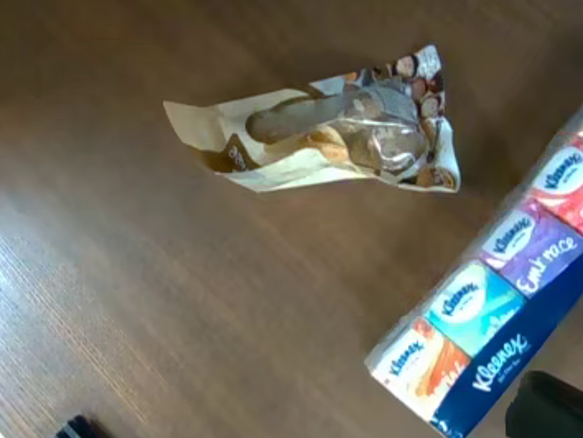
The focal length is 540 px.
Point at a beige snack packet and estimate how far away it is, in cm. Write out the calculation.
Position in the image: (356, 127)
Opposite edges: (211, 168), (443, 118)
Size in pixels = sqrt((443 - 211)**2 + (168 - 118)**2) = 237 px
Physical size ~ 17.3 cm
Distance from the camera = focal length * physical size / size in pixels = 540 * 17.3 / 237 = 39.4 cm
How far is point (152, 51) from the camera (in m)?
0.464
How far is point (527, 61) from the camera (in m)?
0.420
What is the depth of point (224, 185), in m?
0.444
